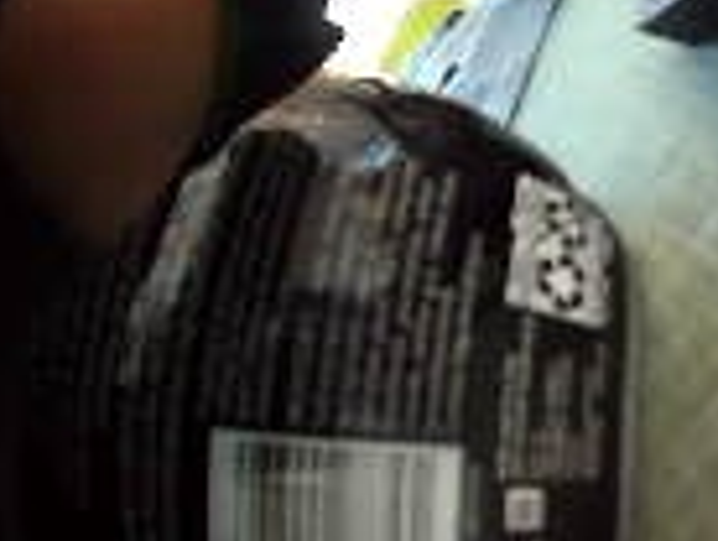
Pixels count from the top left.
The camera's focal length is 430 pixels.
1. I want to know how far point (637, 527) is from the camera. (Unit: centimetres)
6.3 centimetres
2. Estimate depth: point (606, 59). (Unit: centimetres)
13.2 centimetres
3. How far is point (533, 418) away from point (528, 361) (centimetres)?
1.1 centimetres
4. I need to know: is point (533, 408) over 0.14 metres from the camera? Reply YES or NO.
NO
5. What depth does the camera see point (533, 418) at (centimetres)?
7.0 centimetres
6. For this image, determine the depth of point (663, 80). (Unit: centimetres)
9.4 centimetres
